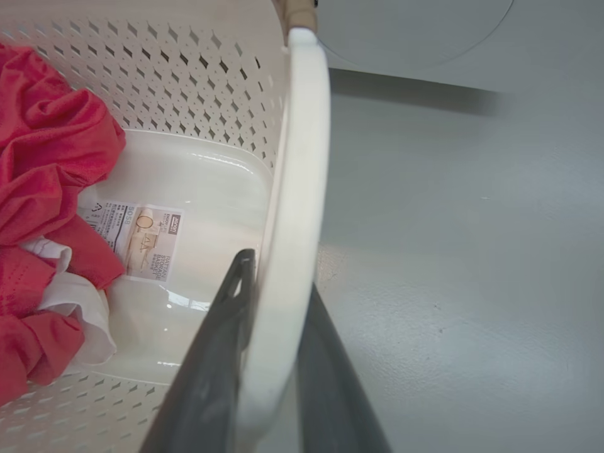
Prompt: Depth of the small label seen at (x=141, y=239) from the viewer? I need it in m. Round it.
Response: 0.20 m

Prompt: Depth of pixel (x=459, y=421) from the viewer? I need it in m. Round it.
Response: 0.19 m

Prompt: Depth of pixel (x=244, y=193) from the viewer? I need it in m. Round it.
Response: 0.22 m

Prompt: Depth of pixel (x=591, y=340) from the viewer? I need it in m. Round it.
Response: 0.19 m

